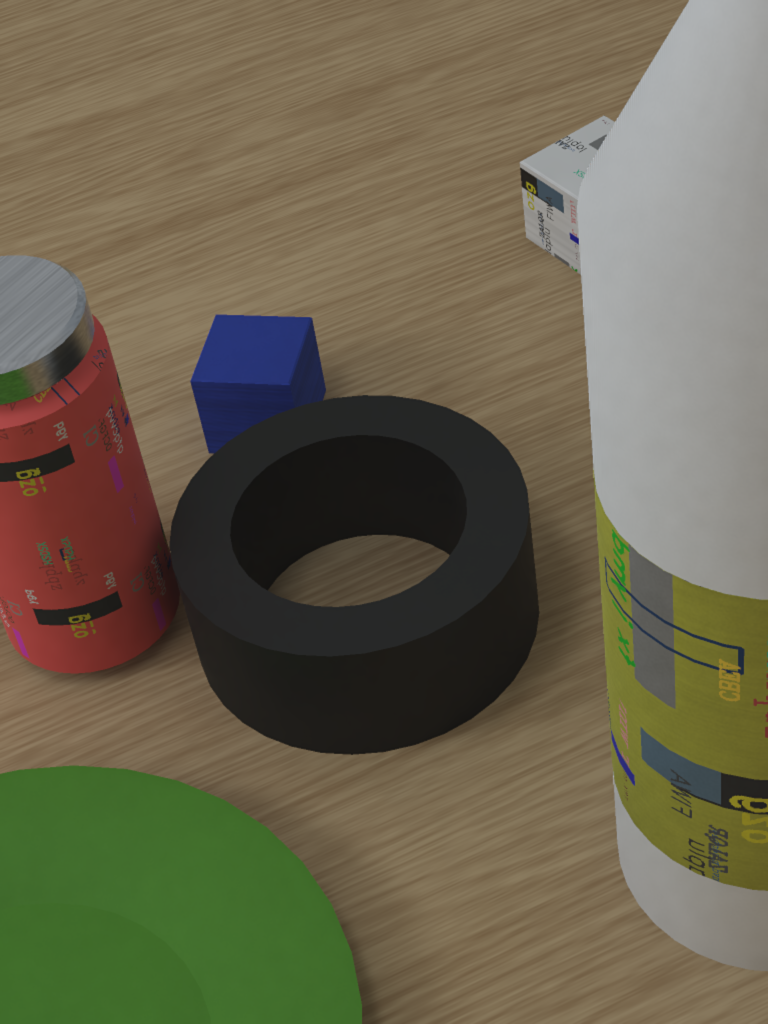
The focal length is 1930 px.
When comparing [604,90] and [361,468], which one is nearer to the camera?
[361,468]

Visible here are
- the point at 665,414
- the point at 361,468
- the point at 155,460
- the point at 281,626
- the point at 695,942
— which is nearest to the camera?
the point at 665,414

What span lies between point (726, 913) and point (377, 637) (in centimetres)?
13.0

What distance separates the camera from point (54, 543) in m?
0.594

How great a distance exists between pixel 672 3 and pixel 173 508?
1.209ft

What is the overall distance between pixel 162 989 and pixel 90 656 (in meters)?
0.124

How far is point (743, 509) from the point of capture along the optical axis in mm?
410

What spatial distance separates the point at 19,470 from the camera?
0.571 metres

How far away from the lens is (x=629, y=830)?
1.760 ft

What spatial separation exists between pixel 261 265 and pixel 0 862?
0.299m

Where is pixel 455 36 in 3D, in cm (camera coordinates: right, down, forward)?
(3.3, -22.0, 89.3)

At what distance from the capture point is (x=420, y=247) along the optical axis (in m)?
0.785

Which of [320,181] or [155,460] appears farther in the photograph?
[320,181]

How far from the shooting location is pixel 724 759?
47.3 cm

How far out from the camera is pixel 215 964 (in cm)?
55.2

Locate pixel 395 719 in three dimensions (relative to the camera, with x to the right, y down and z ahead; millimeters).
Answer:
(4, 64, 597)

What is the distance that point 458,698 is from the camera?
0.602 m
